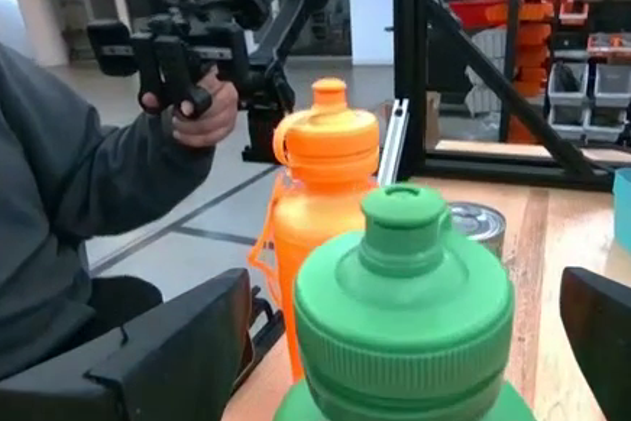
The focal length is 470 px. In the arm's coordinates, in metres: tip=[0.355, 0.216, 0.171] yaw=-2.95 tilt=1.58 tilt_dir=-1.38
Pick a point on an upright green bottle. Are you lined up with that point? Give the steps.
Upright green bottle: at (398, 305)
Going straight down, the gripper lands at: (404, 288)
Gap right in the image ≈ -0.003 m
Gap up in the image ≈ -0.019 m
Image right, in the arm's axes = (cos(yaw), sin(yaw)) = (cos(-2.95), sin(-2.95)) = (-0.982, -0.190)
Image up, in the arm's axes = (-sin(yaw), cos(yaw)) = (0.190, -0.982)
Move = gap right × image right + gap up × image up = -0.003 × (-0.982, -0.190) + (-0.019) × (0.190, -0.982) = (-0.001, 0.019) m
New position = tip + move = (0.355, 0.216) + (-0.001, 0.019) = (0.354, 0.235) m
Length of the move = √((-0.001)² + 0.019²) = 0.019 m
Lined up (within 0.02 m)? 0.019 < 0.02, so yes
